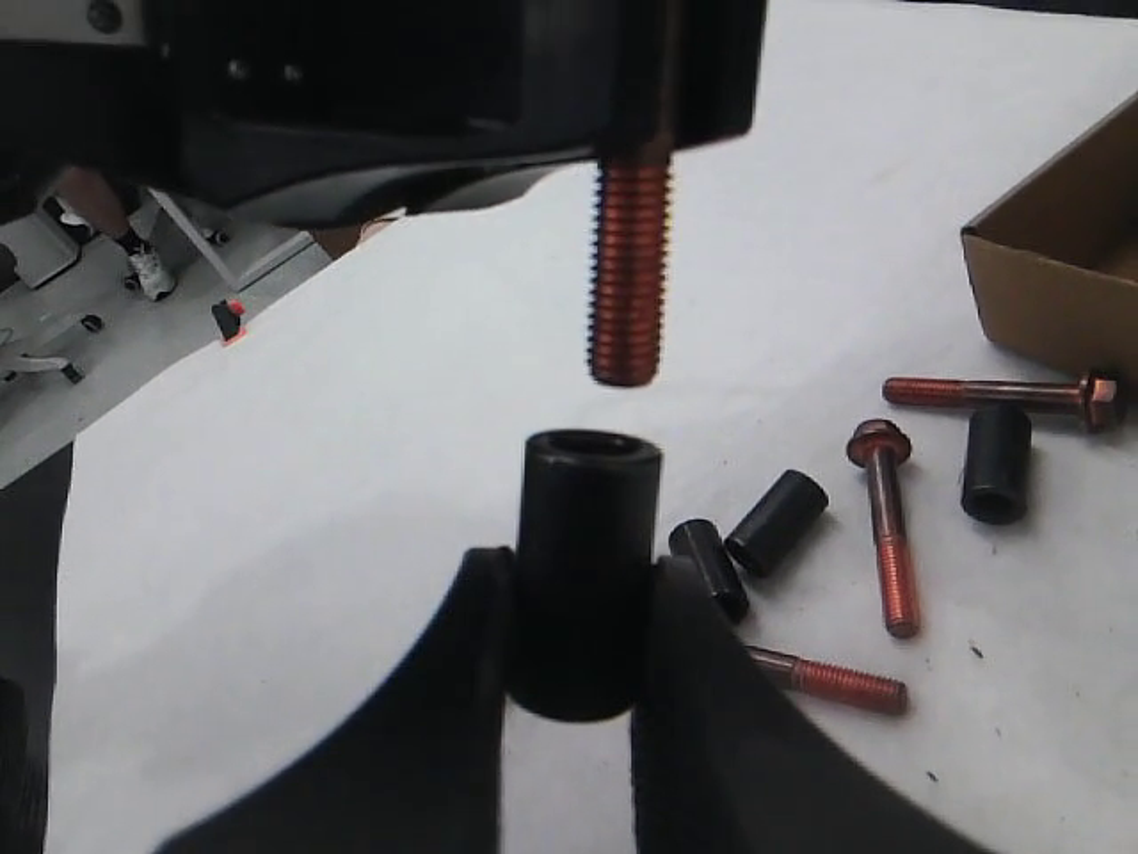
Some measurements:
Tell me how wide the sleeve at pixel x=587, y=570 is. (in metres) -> 0.017 m
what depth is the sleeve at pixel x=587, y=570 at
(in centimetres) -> 10.8 cm
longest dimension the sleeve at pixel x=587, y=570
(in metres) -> 0.037 m
